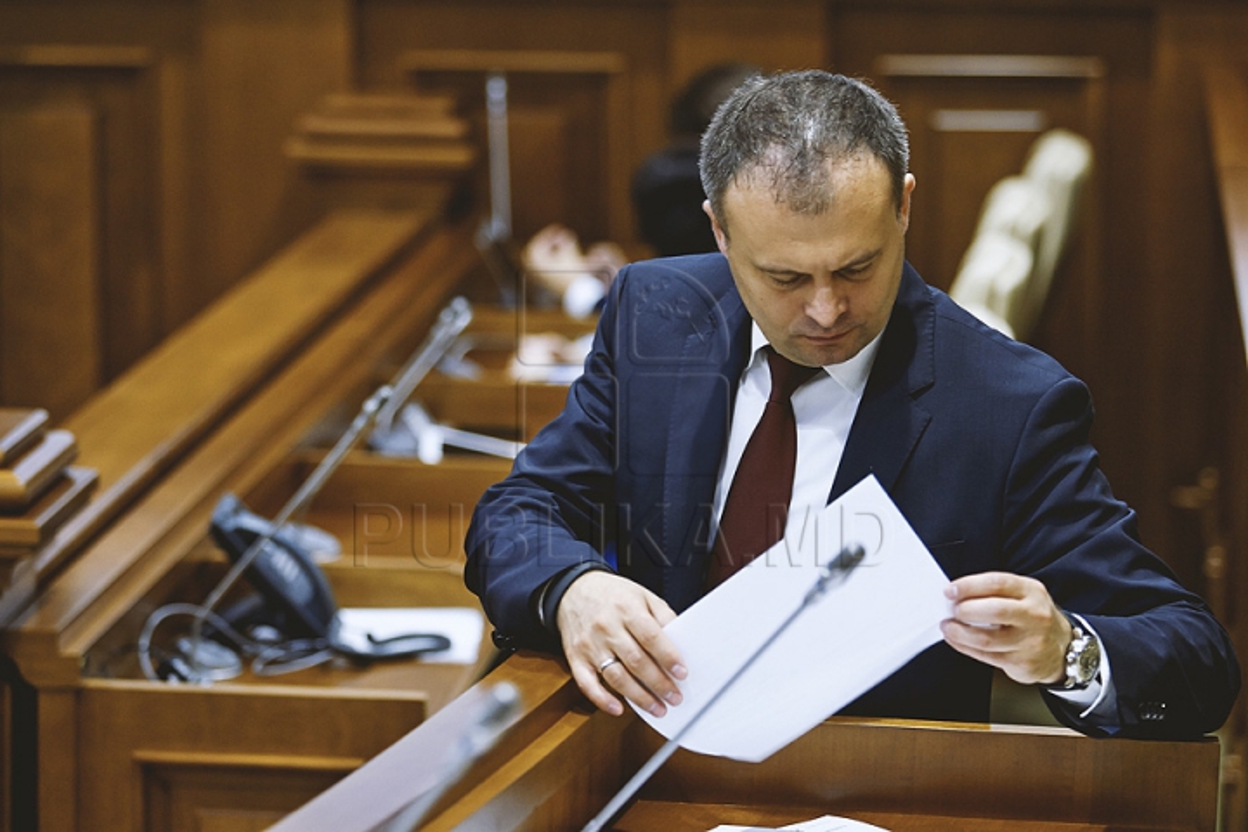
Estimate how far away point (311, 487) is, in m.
6.45
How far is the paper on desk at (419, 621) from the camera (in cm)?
659.4
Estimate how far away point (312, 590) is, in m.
6.49
